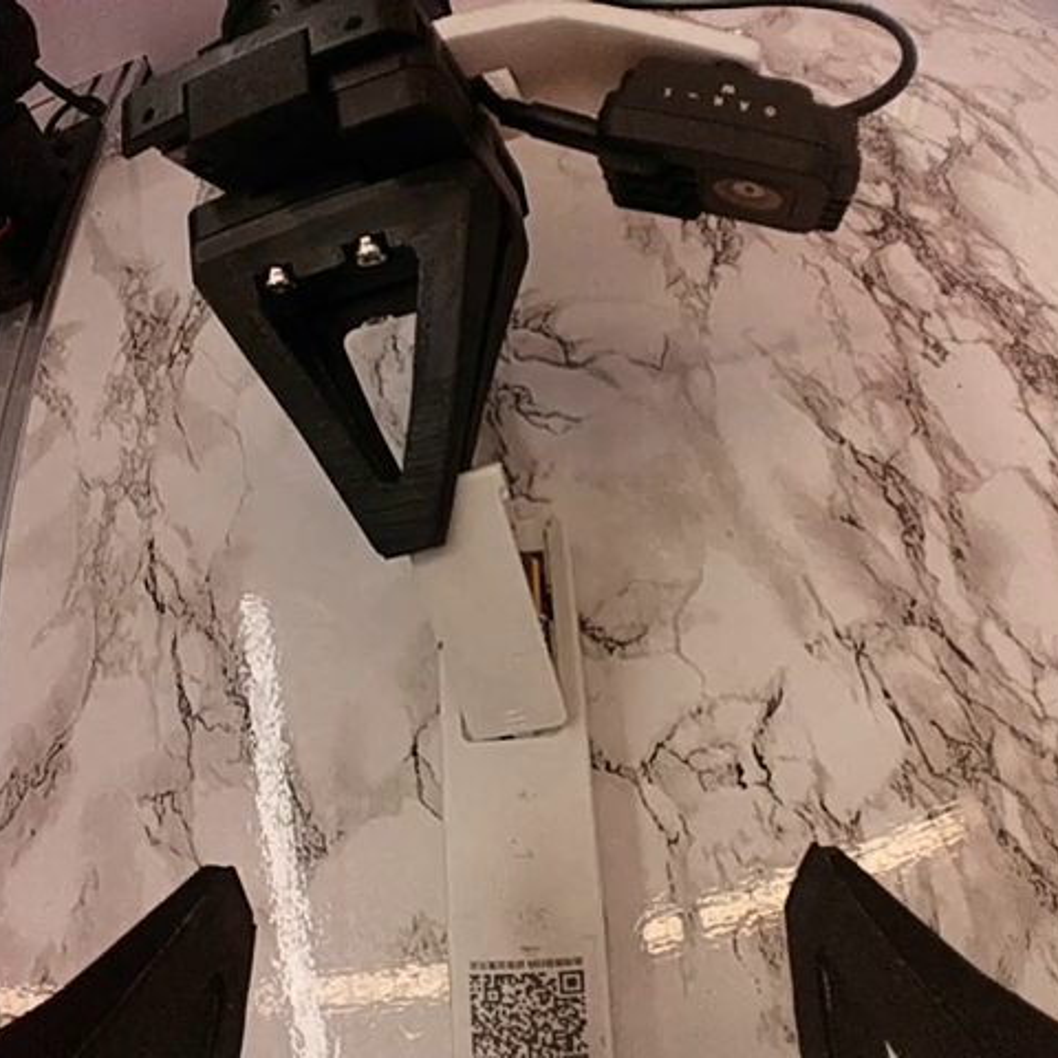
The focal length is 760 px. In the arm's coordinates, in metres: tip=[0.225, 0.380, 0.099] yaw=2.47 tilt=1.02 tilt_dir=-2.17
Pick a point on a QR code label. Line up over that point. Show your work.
QR code label: pixel (525, 1001)
Spot straight below the gripper: (551, 920)
Error right in the image ≈ -0.006 m
Error up in the image ≈ -0.019 m
Image right, in the arm's axes = (cos(yaw), sin(yaw)) = (cos(2.47), sin(2.47)) = (-0.783, 0.622)
Image up, in the arm's axes = (-sin(yaw), cos(yaw)) = (-0.622, -0.783)
Move = error right * image right + error up * image up = -0.006 * (-0.783, 0.622) + (-0.019) * (-0.622, -0.783) = (0.017, 0.011) m
Goal = tip + move = (0.225, 0.380) + (0.017, 0.011) = (0.242, 0.391) m
Length of the move = sqrt(0.017^2 + 0.011^2) = 0.02025 m
Already lined up (within 0.02 m)? 0.02025 >= 0.02, so no
